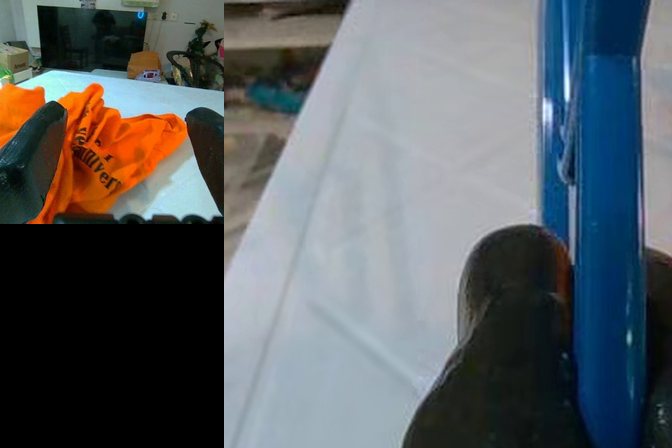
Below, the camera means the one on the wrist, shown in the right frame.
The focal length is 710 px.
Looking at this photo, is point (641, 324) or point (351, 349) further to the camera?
point (351, 349)

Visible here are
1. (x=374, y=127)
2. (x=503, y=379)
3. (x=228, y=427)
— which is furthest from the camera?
(x=374, y=127)

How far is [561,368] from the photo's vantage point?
0.215 feet

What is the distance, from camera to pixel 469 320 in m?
0.077

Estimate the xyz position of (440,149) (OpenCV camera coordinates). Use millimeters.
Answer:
(-3, -42, 405)

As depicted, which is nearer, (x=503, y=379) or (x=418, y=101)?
(x=503, y=379)

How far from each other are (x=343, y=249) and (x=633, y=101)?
25.9cm

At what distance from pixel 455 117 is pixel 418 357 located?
0.220m

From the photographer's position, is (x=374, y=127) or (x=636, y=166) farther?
(x=374, y=127)

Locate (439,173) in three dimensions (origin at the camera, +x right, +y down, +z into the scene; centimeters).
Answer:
(-0.4, -2.7, 37.9)

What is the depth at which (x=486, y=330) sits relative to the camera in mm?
71

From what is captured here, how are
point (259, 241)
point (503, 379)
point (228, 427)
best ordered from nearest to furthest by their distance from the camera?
point (503, 379) < point (228, 427) < point (259, 241)

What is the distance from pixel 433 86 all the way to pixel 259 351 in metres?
0.272

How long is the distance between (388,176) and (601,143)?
313 mm

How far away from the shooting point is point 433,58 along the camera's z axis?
54.5cm

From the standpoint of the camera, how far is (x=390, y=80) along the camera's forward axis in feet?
1.661

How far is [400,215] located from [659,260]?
26.8cm

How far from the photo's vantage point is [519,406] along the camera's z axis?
0.061 m

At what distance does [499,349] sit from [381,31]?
1.876 ft

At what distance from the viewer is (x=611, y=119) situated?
7.0 centimetres

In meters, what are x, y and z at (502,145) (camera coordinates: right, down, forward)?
(0.031, -0.045, 0.406)

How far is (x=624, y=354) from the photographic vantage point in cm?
6.3

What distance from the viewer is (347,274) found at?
0.998ft
